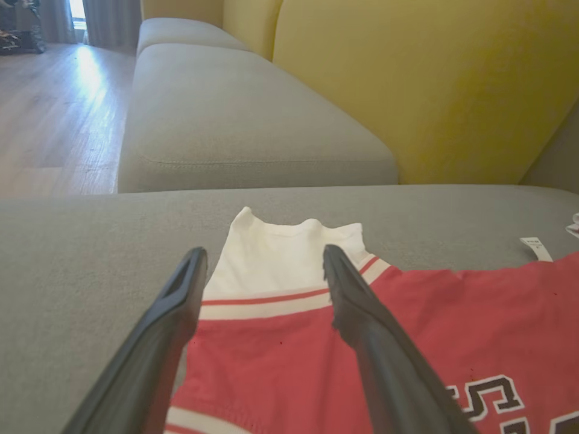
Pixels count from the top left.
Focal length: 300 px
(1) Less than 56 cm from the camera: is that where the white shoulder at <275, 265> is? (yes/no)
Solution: Yes.
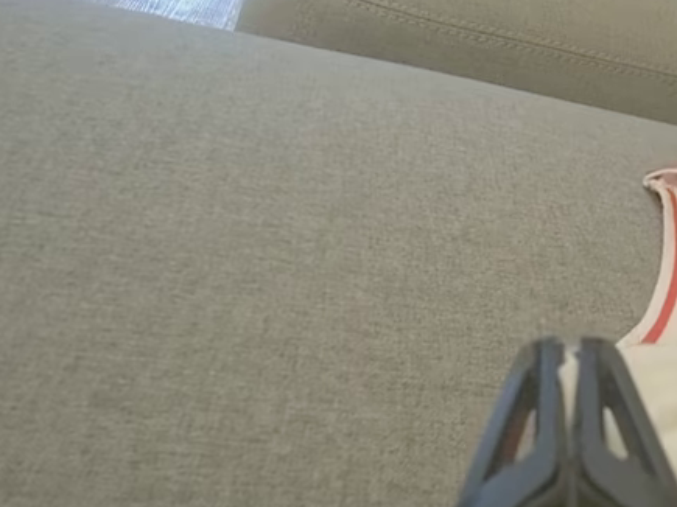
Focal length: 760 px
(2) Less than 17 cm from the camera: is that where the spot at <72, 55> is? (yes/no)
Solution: No.
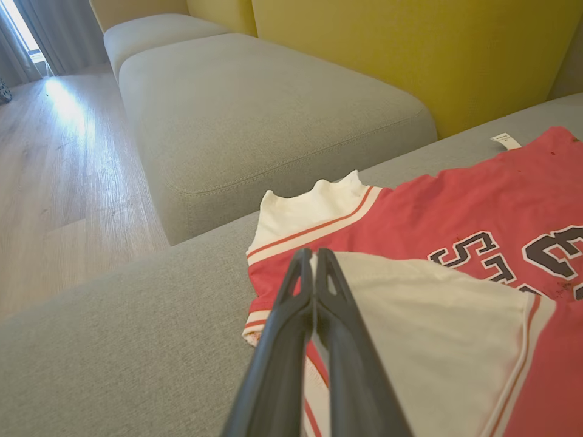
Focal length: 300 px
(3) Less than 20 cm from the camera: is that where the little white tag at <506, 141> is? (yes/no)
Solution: No.
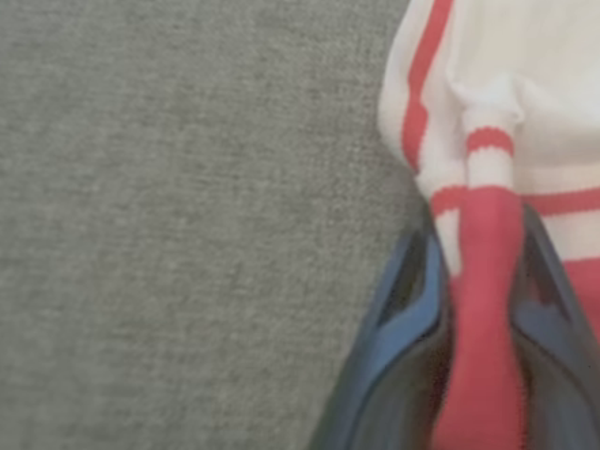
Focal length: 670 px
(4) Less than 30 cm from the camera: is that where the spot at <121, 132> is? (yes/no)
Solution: Yes.
